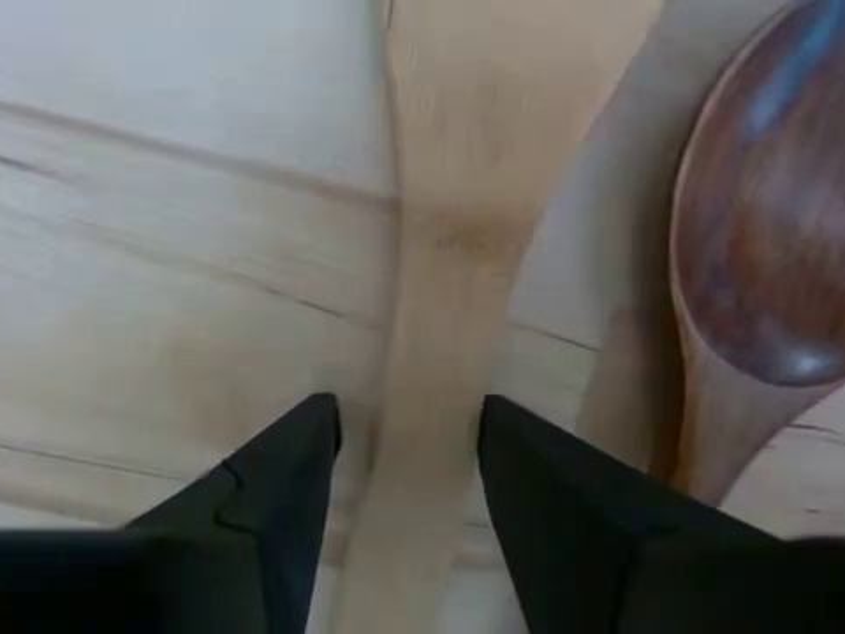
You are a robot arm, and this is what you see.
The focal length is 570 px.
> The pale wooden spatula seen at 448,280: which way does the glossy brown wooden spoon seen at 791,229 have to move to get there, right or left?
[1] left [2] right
1
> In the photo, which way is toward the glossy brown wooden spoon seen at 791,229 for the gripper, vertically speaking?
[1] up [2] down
1
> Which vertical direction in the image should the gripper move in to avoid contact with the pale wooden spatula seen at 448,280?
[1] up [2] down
2
